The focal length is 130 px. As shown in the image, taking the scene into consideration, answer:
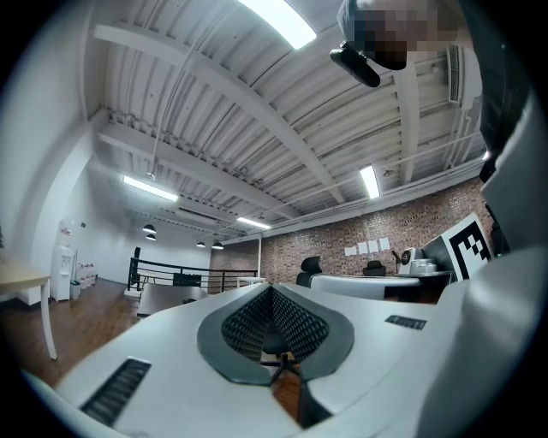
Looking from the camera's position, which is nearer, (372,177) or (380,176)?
(372,177)

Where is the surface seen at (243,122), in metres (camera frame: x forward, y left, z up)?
(1.623, 0.387, 1.336)

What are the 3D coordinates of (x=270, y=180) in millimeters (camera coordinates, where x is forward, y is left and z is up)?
(2961, 6, 792)

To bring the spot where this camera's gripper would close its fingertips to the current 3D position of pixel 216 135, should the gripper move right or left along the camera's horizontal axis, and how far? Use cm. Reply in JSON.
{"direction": "left", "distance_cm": 87.6}

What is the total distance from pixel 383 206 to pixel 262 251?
4590mm

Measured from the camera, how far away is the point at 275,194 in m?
3.517

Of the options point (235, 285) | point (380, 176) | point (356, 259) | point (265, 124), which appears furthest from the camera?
point (235, 285)

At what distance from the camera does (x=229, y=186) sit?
261.7 centimetres

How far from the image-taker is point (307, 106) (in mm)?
1374

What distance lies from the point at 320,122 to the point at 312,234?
3.267 meters

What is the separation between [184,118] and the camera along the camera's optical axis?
1432 millimetres

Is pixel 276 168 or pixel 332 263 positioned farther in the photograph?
pixel 332 263

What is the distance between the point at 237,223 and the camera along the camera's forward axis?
15.904 ft

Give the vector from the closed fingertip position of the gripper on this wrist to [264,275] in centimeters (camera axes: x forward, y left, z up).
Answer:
(484.2, 26.1, -240.3)

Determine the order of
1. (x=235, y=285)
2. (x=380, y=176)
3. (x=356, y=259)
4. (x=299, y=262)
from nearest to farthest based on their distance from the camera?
(x=380, y=176)
(x=356, y=259)
(x=299, y=262)
(x=235, y=285)

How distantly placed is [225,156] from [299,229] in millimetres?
3344

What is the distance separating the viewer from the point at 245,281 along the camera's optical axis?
15.505 feet

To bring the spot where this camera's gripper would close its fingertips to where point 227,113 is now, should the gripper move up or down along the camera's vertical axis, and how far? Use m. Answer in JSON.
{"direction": "up", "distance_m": 1.463}

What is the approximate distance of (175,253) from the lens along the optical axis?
5.572 metres

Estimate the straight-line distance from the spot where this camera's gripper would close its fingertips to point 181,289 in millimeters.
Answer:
2048

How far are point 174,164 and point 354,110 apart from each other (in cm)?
293.0

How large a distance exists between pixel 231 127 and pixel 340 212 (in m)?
3.513

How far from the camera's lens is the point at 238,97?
1059mm

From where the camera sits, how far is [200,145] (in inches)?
76.31

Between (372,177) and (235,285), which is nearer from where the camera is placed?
(372,177)

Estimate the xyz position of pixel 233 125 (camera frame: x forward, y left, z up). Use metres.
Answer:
(1.655, 0.548, 1.328)

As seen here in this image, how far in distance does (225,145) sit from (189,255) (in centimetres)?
626.1
